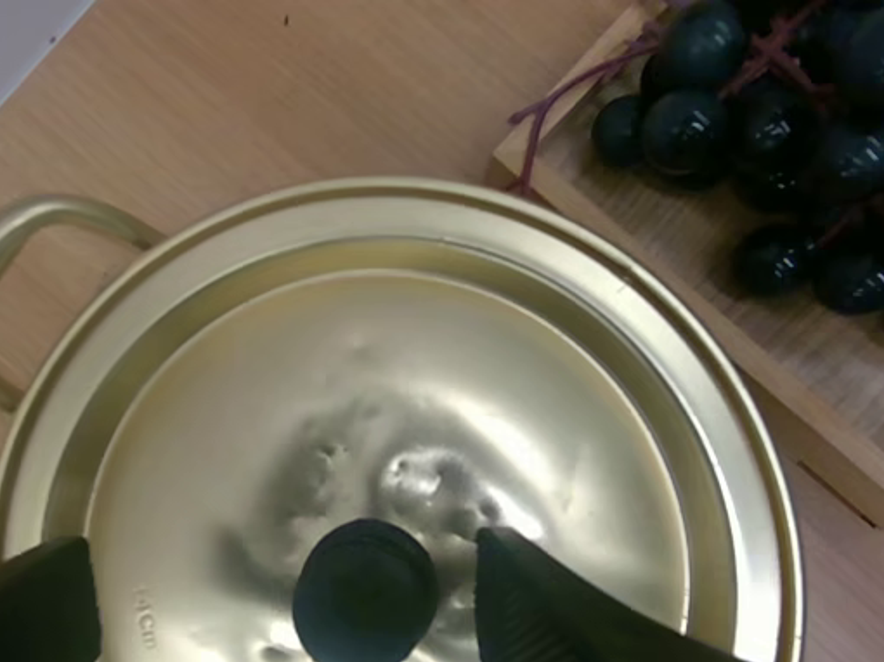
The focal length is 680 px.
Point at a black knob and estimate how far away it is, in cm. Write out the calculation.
Location: (364, 597)
Edges: (302, 568), (427, 631)
Size in the image = sqrt((427 - 302)**2 + (631 - 568)**2) = 140 px
Physical size ~ 2.5 cm
Distance = focal length * physical size / size in the image = 680 * 2.5 / 140 = 12.1 cm
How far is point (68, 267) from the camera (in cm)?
23.3
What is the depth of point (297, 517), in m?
0.143
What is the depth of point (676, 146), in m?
0.172
